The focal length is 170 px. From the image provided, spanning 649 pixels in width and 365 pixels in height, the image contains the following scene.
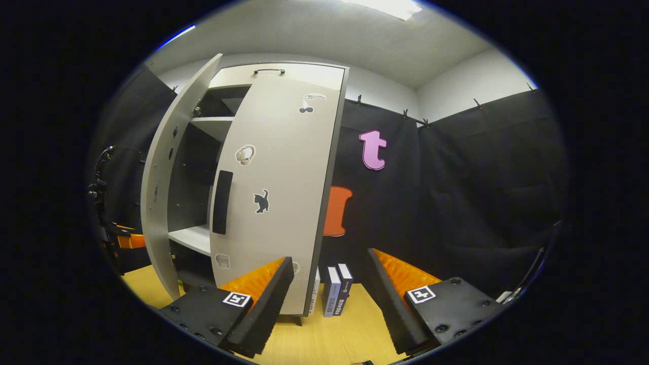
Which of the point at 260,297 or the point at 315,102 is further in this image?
the point at 315,102

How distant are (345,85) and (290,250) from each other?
23.51 inches

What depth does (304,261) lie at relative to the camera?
1.262 ft

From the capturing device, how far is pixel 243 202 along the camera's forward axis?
0.362 metres

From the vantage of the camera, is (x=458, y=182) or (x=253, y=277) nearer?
(x=253, y=277)

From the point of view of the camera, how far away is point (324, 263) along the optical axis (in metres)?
0.893

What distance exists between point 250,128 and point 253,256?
386 mm

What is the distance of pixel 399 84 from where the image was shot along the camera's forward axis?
180.0cm

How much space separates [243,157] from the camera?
0.367m

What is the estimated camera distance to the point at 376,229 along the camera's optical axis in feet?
3.095

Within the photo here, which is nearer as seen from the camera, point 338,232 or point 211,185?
point 211,185

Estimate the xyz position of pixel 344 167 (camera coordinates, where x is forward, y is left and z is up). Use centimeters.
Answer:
(95.0, -11.0, 12.8)

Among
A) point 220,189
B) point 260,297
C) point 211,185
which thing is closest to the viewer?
point 260,297

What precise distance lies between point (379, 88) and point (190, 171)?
7.386ft

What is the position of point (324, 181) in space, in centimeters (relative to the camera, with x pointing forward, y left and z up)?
(40.9, 0.3, 1.4)

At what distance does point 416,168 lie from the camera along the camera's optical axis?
1012mm

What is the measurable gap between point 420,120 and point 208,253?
1659 millimetres

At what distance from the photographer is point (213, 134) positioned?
0.551m

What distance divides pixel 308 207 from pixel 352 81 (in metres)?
2.043

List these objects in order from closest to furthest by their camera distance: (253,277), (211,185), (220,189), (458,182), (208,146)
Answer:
(253,277) < (220,189) < (208,146) < (211,185) < (458,182)

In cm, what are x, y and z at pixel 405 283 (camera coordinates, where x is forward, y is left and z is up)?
(7.8, -5.2, -7.1)

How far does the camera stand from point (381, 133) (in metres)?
1.009

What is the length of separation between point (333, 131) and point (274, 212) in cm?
28.8
